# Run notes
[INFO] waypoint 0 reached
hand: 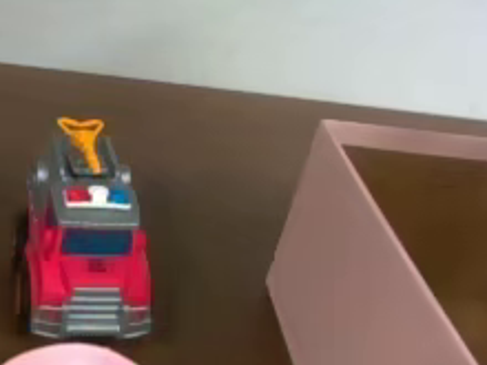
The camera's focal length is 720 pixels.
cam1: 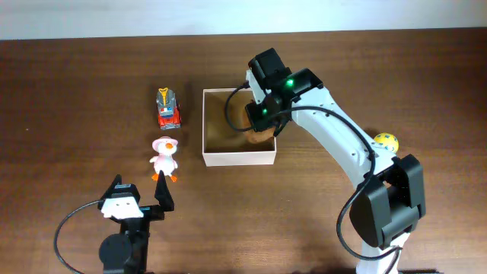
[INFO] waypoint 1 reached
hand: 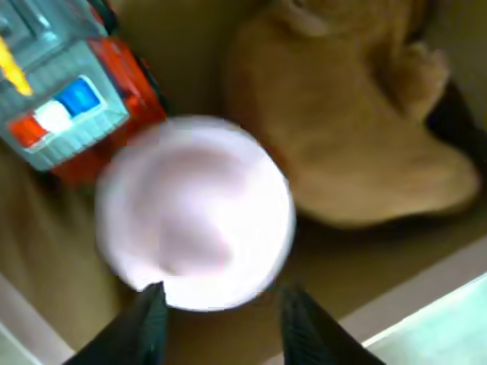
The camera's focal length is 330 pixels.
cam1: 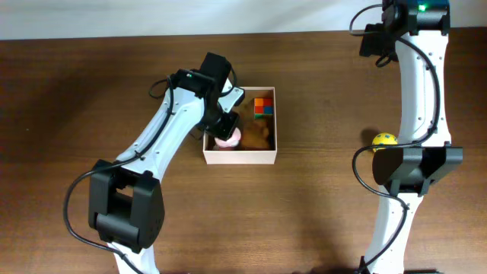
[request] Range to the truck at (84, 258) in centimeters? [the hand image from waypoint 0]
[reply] Somewhere near 31.2 centimetres.
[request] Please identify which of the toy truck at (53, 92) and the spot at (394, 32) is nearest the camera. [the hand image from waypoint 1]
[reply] The toy truck at (53, 92) is nearer.
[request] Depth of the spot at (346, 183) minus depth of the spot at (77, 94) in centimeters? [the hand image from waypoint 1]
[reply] That's about 2.8 centimetres.
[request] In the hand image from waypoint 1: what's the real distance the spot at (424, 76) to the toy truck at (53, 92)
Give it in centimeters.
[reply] They're about 12.6 centimetres apart.
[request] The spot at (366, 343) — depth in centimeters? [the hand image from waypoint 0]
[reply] 30.5 centimetres or so.
